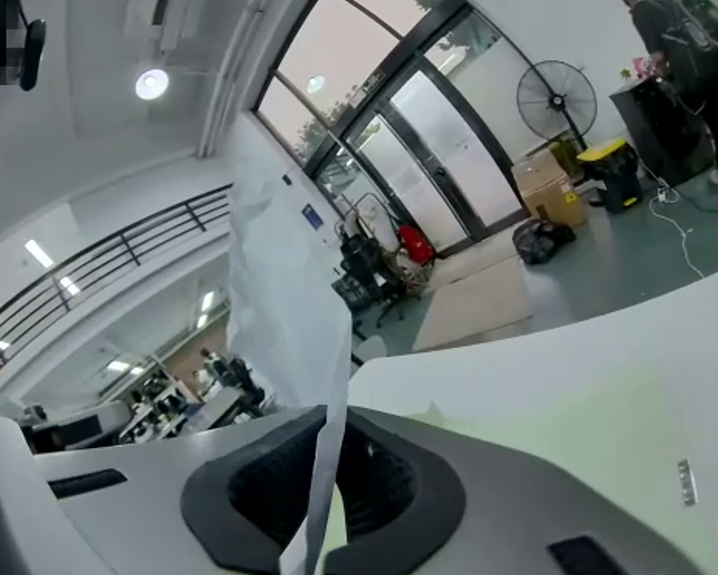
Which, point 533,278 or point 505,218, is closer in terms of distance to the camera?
point 533,278

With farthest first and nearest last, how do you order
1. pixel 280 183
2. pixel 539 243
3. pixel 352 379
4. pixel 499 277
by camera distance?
pixel 280 183, pixel 499 277, pixel 539 243, pixel 352 379

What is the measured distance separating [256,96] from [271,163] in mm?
1405

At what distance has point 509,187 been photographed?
2.552 m

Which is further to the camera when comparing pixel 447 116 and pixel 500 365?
pixel 447 116

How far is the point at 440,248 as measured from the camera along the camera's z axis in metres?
3.466

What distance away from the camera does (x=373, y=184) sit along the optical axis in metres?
3.413

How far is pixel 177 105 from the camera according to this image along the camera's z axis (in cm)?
314.1

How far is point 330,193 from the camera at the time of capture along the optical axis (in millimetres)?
3942

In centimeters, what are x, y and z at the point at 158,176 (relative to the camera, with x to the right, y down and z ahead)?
(-371.6, -214.6, 325.5)

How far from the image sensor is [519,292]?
5.568ft

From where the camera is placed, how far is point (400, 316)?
2.810 meters

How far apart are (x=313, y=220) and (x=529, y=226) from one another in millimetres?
3224

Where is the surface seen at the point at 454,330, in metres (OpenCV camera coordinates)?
(0.799, 0.351, 1.896)

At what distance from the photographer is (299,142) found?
12.007 feet

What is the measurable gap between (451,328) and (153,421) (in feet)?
13.244

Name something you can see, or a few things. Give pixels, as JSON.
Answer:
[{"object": "sheet", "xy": [282, 303]}]

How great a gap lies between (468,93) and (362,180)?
1.902m
